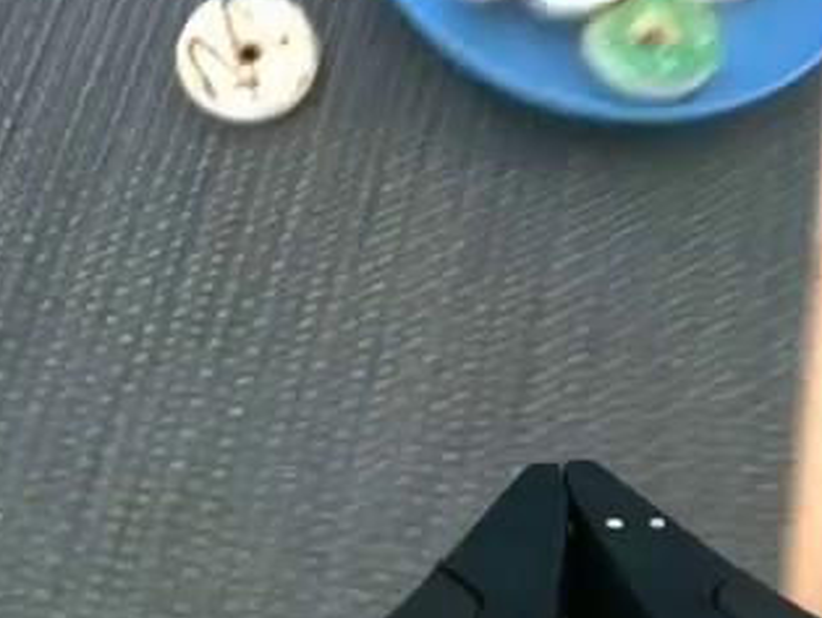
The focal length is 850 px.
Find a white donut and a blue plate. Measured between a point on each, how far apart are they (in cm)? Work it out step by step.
White donut: at (250, 48), depth ~ 28.6 cm
Blue plate: at (789, 22), depth ~ 29.5 cm
Difference in the image plane ~ 18.6 cm
Depth difference = 29.5 - 28.6 = 0.9 cm
Distance = sqrt(difference in the image plane**2 + depth difference**2) = sqrt(18.6**2 + 0.9**2) = 18.6 cm
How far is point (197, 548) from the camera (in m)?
0.260
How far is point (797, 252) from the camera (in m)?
0.298
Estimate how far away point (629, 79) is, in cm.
28.2
